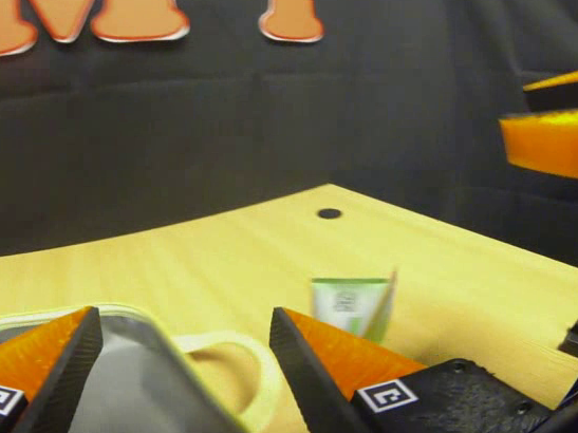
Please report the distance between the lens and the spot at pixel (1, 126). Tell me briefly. 14.5 inches or so.
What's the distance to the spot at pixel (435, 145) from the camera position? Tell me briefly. 37.8 inches or so.
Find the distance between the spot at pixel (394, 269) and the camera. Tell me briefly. That's 20.7 inches.
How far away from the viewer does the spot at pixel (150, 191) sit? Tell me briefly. The spot at pixel (150, 191) sits about 22.9 inches away.
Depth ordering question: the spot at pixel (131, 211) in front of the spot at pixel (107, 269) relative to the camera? no
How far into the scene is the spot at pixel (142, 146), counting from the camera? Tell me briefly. I'd estimate 20.9 inches.
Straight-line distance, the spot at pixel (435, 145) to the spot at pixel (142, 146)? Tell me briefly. About 33.2 inches.
